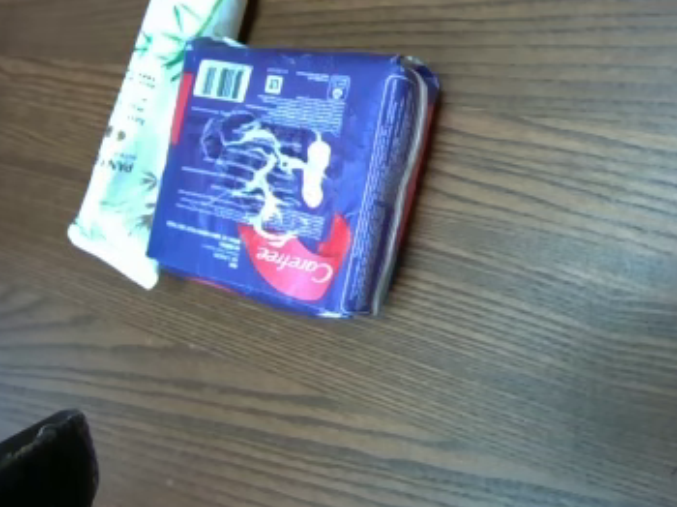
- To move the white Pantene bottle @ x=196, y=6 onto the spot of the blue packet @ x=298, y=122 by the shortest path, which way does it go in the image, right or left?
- right
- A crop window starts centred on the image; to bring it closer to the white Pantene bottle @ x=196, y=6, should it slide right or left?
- left
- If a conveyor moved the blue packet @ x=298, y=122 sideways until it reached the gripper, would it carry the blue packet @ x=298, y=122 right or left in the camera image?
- right
